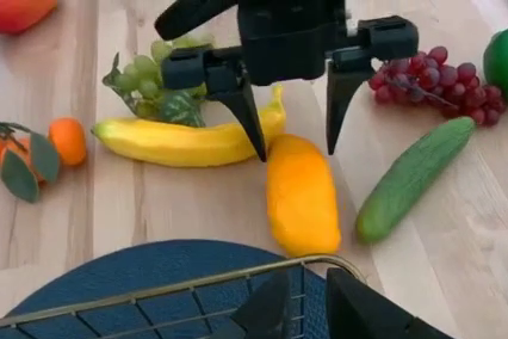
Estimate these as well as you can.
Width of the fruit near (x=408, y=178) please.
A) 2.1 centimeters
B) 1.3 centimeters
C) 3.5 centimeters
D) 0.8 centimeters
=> C
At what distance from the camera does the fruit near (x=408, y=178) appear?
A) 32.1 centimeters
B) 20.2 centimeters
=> A
